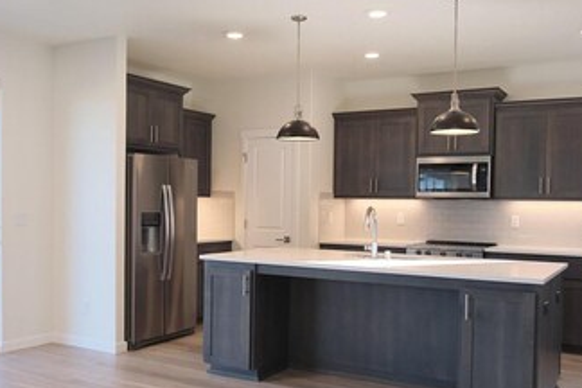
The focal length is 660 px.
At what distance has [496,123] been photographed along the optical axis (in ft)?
21.8

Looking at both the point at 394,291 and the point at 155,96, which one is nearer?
the point at 394,291

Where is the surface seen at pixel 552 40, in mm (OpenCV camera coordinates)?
(2218, -1286, 5867)

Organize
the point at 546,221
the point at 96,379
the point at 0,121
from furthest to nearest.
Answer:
1. the point at 546,221
2. the point at 0,121
3. the point at 96,379

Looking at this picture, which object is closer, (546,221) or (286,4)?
(286,4)

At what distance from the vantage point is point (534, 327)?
3.79m

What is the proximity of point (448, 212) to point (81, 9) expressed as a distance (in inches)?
165

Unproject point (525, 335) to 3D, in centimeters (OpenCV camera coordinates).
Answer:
(136, 83, 381)

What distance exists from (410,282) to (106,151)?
300cm

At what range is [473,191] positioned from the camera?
21.7 ft

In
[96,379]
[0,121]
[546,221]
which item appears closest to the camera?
[96,379]

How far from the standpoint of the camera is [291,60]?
21.9 feet

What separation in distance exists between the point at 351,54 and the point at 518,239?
2529 millimetres

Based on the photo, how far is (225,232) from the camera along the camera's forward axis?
7.83 m

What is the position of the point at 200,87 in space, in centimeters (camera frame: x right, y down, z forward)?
(-107, -123, 783)

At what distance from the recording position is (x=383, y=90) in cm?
754

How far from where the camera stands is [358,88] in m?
7.68

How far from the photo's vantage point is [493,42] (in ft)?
19.4

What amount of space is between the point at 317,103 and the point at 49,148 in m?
2.82

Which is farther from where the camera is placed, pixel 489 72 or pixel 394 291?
pixel 489 72

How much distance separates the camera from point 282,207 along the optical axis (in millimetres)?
7235

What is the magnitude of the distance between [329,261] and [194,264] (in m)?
2.25

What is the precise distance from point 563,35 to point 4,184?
4.88m
